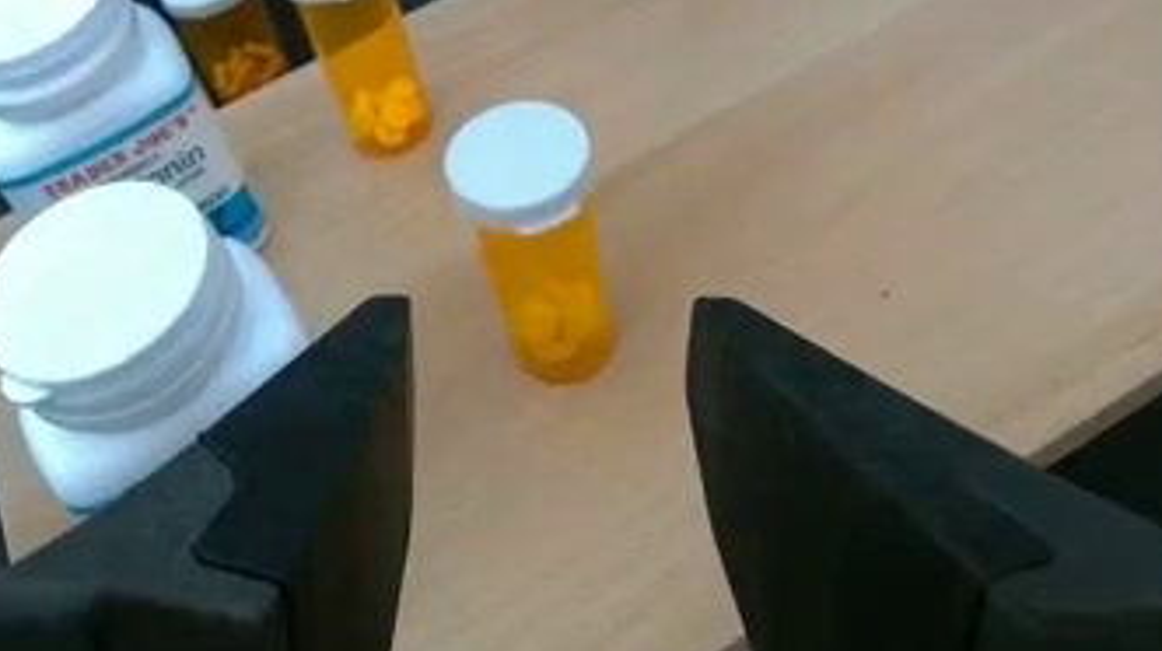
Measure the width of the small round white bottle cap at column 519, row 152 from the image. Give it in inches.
Approx. 1.0 in
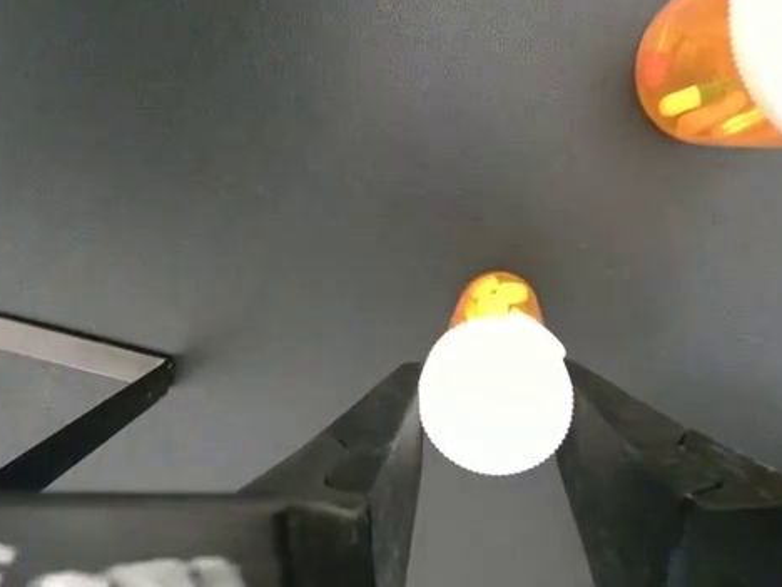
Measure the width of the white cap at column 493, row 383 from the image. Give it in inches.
Approx. 1.0 in
